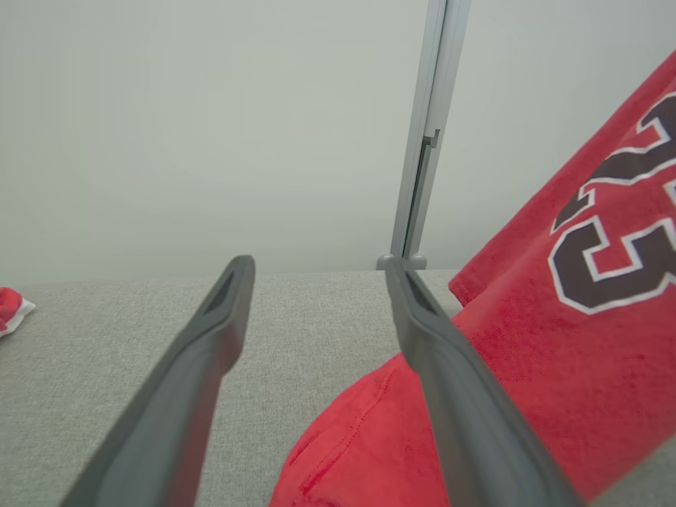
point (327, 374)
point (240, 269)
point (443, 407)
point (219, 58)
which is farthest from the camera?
point (219, 58)

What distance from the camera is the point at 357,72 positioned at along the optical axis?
574 mm

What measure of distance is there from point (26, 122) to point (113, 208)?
0.188 meters

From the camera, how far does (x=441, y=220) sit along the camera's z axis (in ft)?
2.408

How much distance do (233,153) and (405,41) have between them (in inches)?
13.77

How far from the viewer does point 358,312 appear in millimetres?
347

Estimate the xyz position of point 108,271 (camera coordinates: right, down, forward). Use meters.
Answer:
(-0.463, 0.037, 0.680)

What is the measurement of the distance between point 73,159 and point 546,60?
85.3 centimetres

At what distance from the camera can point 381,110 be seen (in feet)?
1.995

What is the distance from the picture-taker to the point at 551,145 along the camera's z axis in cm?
68.1

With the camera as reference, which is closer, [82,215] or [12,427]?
[12,427]

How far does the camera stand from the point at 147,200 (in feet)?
2.052

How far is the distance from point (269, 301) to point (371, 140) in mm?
396

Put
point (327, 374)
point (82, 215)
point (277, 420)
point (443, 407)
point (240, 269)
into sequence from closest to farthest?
point (443, 407) → point (240, 269) → point (277, 420) → point (327, 374) → point (82, 215)

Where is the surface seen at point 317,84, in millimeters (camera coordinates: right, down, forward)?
(-34, -286, 573)

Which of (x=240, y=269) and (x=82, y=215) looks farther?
(x=82, y=215)

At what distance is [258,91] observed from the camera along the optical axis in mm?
565

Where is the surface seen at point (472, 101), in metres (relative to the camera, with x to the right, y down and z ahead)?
(0.246, -0.277, 0.622)

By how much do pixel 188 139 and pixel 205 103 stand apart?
0.070m

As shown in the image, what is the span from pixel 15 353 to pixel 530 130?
815 millimetres

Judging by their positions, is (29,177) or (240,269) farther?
(29,177)

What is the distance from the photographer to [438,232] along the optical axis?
747 millimetres

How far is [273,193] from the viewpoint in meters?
0.652
